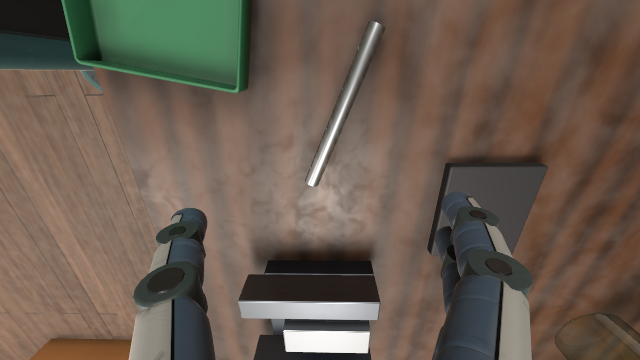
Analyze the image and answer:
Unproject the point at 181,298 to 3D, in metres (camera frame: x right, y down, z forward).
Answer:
(-0.039, 0.034, 0.067)

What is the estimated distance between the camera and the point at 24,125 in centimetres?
107.7

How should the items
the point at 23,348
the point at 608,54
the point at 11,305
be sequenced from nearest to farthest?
the point at 608,54, the point at 11,305, the point at 23,348

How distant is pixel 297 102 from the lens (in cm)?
23.6

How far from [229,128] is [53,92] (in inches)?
52.60

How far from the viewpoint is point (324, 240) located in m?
0.31

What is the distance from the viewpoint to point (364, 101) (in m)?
0.23

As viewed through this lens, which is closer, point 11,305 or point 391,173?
point 391,173

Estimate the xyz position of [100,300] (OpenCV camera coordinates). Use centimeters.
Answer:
(-144.5, 79.3, 155.5)

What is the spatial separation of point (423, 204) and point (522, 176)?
0.10 metres

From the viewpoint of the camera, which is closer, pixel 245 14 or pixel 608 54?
pixel 245 14

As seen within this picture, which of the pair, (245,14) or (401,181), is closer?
(245,14)

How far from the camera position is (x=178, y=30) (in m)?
0.21

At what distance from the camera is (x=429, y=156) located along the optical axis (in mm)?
256

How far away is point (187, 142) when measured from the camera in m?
0.26

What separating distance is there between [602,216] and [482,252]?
0.36 metres

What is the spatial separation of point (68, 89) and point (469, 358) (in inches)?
59.85

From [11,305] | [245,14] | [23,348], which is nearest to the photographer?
[245,14]

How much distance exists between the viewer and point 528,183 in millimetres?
251

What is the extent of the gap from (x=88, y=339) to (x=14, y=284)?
0.60 meters

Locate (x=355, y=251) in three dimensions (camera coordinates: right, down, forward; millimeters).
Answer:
(47, 95, 313)

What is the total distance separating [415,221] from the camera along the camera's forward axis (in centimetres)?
29.1

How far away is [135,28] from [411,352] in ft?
1.85
